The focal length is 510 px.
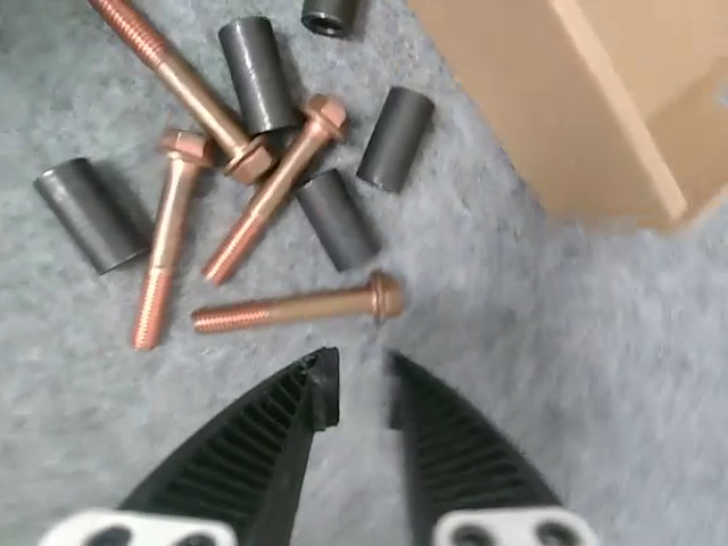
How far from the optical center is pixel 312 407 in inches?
4.62

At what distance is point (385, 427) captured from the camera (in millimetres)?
214

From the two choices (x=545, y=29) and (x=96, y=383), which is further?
(x=96, y=383)

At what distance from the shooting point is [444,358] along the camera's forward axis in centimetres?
21.6

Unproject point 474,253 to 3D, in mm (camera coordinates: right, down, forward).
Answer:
(41, -8, 213)

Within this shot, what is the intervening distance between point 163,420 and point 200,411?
0.52 inches

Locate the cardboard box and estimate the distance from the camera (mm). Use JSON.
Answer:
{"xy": [590, 102], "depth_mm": 147}

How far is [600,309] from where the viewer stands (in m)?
0.234

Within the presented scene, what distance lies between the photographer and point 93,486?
0.609 feet

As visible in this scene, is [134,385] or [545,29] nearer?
[545,29]

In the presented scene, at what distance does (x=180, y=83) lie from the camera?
0.164 meters

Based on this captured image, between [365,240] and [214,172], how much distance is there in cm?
5.8

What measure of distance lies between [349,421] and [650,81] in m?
0.194

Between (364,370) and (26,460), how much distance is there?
0.123 meters

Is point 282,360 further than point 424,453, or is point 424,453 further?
point 282,360

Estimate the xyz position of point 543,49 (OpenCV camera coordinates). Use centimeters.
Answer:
(4.8, -6.4, 14.7)

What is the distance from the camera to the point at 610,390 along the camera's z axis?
0.798 ft

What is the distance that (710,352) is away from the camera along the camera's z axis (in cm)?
25.7
